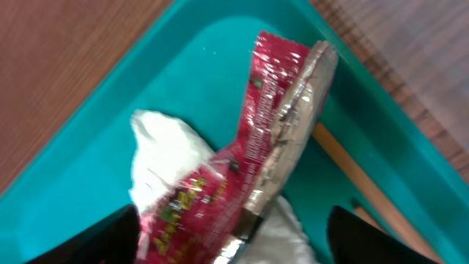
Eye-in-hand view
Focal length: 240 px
1. How far would my fingertips travel in a straight line to get to the red snack wrapper?
1.0 in.
